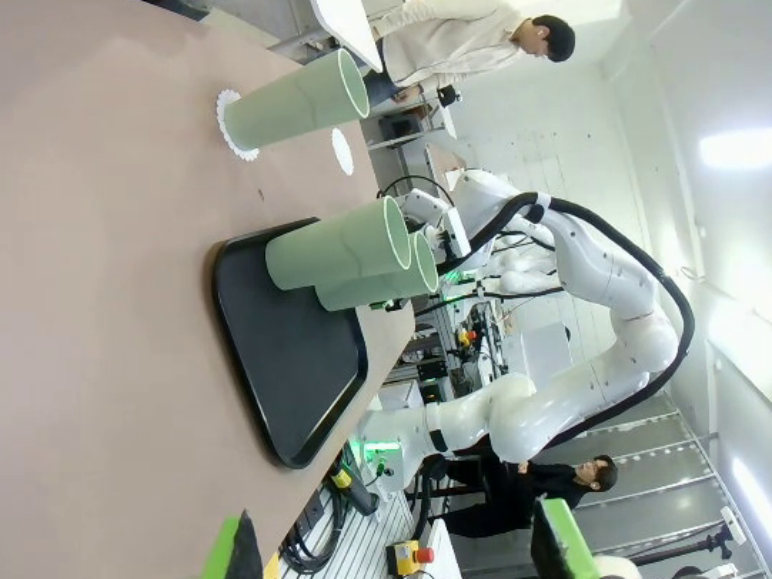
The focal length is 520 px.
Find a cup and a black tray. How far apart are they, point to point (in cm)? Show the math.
Cup: pixel (361, 243), depth ≈ 55.0 cm
Black tray: pixel (297, 352), depth ≈ 63.0 cm
Offset in the image plane ≈ 14.7 cm
Depth offset = 63.0 - 55.0 = 8.0 cm
Straight-line distance = √(offset in the image plane² + depth offset²) = √(14.7² + 8.0²) = 16.7 cm
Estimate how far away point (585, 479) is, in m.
2.912
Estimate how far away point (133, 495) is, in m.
0.338
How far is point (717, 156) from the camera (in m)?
2.912
